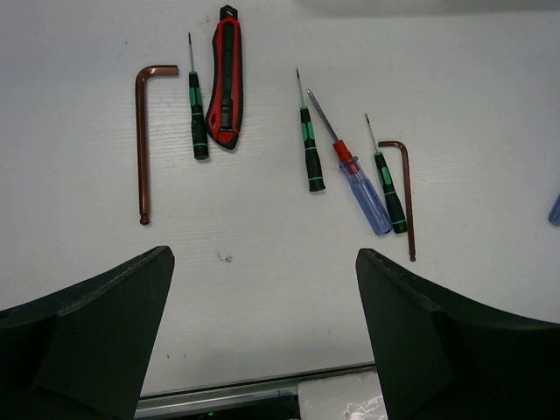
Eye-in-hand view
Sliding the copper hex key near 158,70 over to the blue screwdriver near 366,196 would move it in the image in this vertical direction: down.
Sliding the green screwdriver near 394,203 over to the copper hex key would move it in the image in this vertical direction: up.
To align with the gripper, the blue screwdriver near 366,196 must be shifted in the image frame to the left.
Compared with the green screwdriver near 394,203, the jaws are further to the left in the image.
